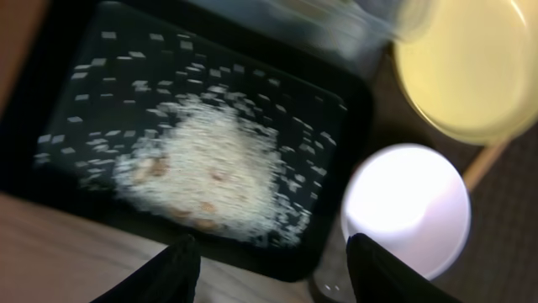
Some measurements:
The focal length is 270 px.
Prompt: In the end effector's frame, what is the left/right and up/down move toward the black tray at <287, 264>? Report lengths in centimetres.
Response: Right 2 centimetres, down 13 centimetres.

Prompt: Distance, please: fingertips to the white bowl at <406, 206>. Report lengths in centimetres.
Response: Approximately 23 centimetres.

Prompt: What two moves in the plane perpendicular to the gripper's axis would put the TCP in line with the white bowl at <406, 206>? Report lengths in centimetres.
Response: Right 14 centimetres, down 10 centimetres.

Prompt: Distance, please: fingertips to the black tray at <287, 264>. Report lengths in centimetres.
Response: Approximately 17 centimetres.

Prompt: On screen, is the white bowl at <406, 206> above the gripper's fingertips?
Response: Yes.

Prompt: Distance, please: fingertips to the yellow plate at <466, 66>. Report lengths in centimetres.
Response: Approximately 31 centimetres.

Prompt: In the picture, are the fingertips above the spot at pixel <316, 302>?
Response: Yes.

